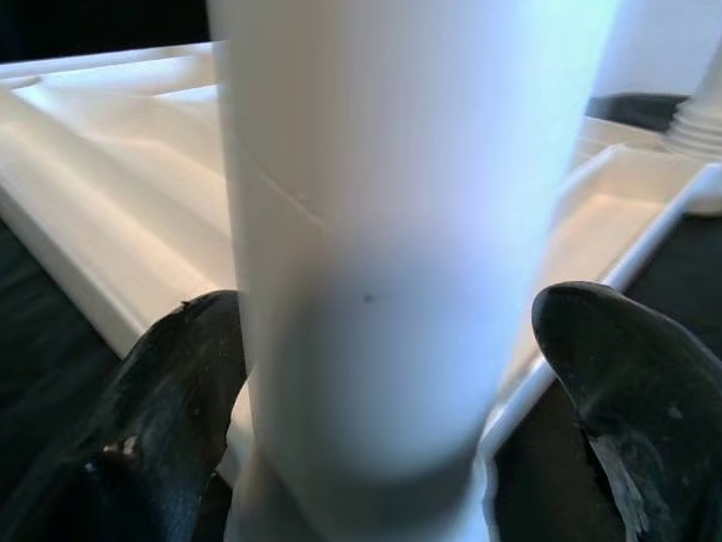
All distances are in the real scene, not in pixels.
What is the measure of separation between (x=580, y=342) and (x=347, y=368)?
44mm

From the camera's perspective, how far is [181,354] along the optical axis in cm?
7.0

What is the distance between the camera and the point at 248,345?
8.3cm

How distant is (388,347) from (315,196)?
0.89 inches

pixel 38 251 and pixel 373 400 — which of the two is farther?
pixel 38 251

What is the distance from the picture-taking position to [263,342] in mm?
77

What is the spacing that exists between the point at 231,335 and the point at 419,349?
0.101ft

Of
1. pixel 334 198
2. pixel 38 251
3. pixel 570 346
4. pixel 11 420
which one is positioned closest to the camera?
pixel 334 198

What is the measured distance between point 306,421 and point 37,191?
22.2cm

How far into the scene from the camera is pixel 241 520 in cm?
9.7

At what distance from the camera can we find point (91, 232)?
0.199 metres

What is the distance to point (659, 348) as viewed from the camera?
67 millimetres

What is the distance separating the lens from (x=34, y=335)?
0.180 m

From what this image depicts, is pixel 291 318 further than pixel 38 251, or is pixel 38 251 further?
pixel 38 251

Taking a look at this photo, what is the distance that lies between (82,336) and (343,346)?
15.4cm

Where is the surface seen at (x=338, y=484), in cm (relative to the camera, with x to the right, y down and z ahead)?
(-0.4, 3.3, 7.5)

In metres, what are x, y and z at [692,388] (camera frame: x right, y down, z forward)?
(0.043, 0.015, 0.062)

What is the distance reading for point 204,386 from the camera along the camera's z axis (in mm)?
71

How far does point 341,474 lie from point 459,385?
0.94 inches

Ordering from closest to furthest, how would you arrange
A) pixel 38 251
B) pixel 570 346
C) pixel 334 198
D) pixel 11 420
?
pixel 334 198, pixel 570 346, pixel 11 420, pixel 38 251

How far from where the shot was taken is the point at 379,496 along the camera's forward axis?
0.246 ft

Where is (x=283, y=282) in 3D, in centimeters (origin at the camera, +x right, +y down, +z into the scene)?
(-1.1, 0.2, 6.8)

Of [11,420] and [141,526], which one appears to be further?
[11,420]
